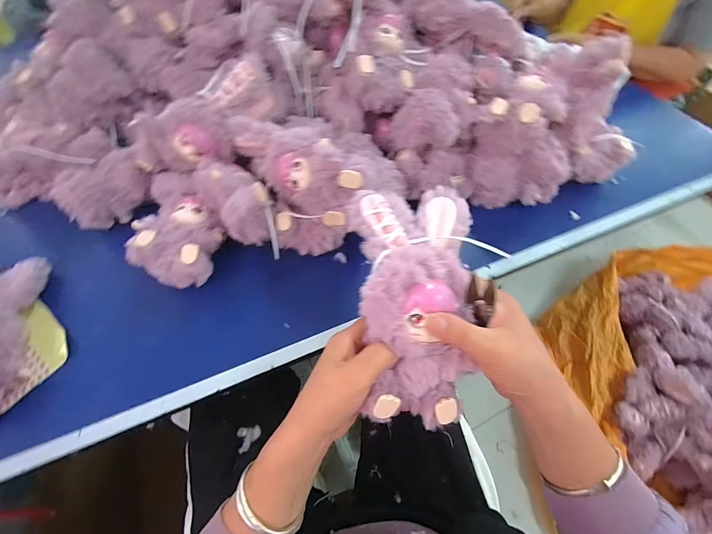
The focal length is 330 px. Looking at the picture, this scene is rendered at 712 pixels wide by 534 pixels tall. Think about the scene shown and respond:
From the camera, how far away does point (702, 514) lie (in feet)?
2.120

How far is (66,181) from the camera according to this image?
477 millimetres

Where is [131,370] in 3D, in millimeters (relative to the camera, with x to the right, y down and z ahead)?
(-307, 141, 448)

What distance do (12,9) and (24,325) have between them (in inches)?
38.66

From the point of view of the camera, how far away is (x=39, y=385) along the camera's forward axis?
39.5 centimetres

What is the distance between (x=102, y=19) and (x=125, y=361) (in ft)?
1.776

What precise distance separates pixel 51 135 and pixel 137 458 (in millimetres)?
656

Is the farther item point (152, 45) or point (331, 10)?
point (152, 45)

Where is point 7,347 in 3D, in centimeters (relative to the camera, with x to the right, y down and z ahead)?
(-41.6, 9.7, 39.1)

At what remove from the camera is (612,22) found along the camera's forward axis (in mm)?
766

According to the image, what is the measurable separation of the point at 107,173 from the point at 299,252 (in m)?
0.320

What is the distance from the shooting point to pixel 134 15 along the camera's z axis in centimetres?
52.7

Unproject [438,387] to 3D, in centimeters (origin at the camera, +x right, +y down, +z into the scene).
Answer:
(7.4, 10.8, 29.4)

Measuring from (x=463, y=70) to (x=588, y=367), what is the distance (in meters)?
0.766

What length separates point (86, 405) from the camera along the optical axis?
0.421 metres

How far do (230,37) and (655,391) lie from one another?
3.672 ft

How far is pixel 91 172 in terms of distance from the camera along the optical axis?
0.493 metres

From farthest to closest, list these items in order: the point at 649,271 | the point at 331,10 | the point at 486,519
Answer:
the point at 649,271 → the point at 331,10 → the point at 486,519

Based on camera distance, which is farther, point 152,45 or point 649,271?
point 649,271

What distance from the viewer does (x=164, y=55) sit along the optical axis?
0.545 m

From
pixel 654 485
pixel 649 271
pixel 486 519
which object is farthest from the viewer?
pixel 649 271

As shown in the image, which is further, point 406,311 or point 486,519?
point 486,519

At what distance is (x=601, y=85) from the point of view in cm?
42.7
